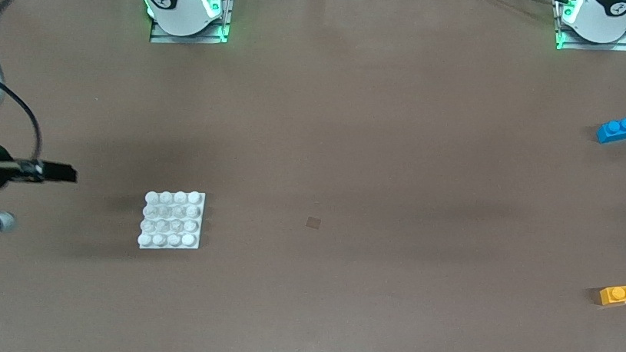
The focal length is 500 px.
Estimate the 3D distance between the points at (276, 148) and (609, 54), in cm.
85.3
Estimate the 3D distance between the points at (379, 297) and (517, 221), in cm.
34.8
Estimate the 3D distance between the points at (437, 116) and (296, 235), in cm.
43.6
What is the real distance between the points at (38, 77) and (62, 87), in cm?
7.5
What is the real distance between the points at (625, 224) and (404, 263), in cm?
49.7
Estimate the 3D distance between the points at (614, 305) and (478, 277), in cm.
28.4
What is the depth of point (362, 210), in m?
1.120
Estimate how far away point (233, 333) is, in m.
1.031
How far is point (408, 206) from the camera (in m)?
1.125
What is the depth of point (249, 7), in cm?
130.4
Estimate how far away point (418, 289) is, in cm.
106.4
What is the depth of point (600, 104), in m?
1.204
